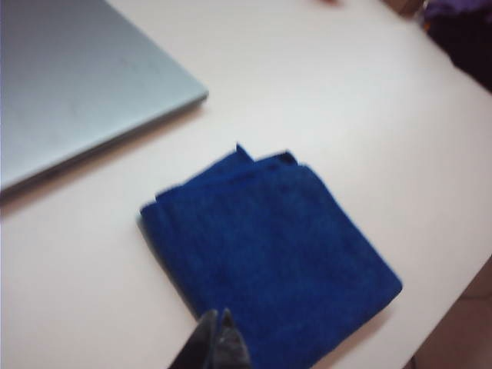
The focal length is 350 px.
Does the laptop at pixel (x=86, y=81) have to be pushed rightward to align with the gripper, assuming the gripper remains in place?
yes
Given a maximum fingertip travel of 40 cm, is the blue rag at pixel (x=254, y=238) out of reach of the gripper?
no
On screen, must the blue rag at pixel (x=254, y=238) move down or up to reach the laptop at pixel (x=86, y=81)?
up
